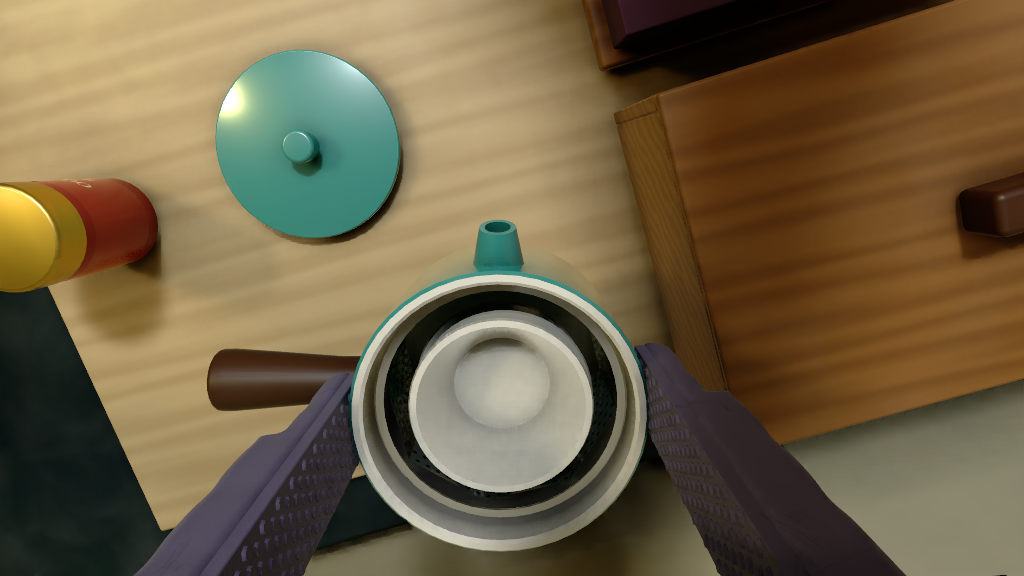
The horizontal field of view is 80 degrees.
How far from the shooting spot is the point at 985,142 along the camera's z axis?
216 millimetres

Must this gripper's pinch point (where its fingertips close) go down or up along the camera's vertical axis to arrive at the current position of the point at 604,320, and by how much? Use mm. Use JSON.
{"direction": "up", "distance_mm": 25}

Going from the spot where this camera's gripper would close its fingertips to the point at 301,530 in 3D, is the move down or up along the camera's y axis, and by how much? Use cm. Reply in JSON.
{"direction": "down", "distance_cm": 2.1}

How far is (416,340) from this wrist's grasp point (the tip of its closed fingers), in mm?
51

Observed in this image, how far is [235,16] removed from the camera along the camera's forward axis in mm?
297

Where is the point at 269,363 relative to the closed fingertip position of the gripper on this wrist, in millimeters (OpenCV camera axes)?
(-79, -9, 6)

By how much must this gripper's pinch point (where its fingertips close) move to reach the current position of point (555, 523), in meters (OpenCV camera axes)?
(0.018, 0.040, -0.010)

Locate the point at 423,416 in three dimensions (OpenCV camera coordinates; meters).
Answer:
(-0.028, 0.041, 0.195)

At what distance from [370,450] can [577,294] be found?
7.9 cm

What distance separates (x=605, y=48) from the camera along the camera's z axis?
288 millimetres

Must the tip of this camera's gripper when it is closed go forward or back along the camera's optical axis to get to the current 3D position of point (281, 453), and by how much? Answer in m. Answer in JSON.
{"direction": "back", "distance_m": 0.059}

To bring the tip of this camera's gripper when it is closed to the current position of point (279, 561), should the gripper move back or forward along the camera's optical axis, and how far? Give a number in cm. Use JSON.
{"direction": "back", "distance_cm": 7.8}

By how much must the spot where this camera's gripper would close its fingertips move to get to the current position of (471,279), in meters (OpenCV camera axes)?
(-0.008, -0.037, -0.030)

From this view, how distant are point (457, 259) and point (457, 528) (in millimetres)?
87

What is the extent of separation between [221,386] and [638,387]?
138 millimetres

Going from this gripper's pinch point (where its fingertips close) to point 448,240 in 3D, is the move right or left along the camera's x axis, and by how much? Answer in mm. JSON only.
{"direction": "left", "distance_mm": 29}

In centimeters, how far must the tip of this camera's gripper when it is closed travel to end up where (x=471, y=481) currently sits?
3.0

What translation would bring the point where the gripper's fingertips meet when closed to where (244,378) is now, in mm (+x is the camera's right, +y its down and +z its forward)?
(-87, -4, 3)

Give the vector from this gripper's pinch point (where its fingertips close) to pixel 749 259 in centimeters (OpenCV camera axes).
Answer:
(9.0, -4.5, 1.9)

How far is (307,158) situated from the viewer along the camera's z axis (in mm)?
287
